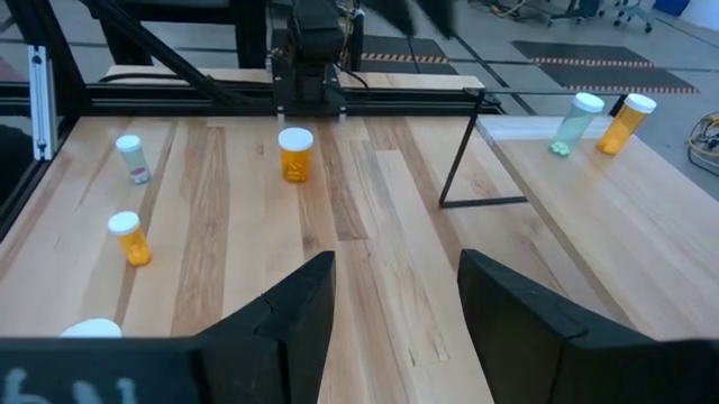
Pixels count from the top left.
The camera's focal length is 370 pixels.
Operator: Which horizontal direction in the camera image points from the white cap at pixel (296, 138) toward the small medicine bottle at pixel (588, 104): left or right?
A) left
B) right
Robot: B) right
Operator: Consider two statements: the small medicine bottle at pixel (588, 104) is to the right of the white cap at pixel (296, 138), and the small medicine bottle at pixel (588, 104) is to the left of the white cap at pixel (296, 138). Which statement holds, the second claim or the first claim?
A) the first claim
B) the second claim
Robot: A) the first claim
